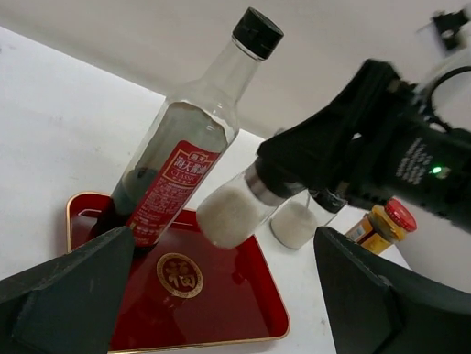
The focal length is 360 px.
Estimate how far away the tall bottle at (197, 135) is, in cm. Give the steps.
Actual size ~ 6.2 cm
Edges: (158, 113), (224, 150)
Apparent size = sqrt((224 - 158)**2 + (150 - 113)**2) = 76 px
Distance = focal length * actual size / apparent size = 360 * 6.2 / 76 = 29.4 cm
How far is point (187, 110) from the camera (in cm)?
26.7
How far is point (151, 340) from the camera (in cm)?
31.2
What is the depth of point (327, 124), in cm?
27.3
